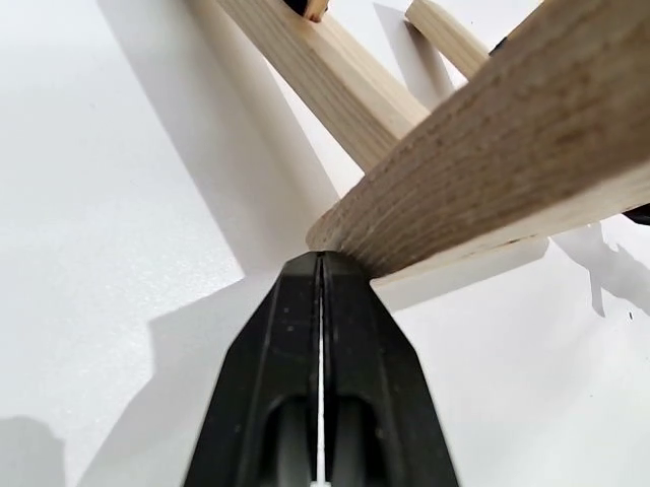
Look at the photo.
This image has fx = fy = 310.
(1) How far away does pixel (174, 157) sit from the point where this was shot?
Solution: Roughly 12.9 cm.
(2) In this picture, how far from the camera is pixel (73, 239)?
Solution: Its depth is about 10.2 cm.
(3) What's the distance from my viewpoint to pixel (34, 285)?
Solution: Estimated at 9.3 cm.
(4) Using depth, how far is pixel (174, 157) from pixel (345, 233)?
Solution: Estimated: 8.5 cm.
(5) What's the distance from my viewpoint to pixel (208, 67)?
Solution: Looks like 15.5 cm.
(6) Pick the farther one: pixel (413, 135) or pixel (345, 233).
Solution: Pixel (345, 233) is further.
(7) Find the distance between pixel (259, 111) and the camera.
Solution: About 15.9 cm from the camera.
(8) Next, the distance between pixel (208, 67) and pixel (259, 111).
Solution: Roughly 3.2 cm.
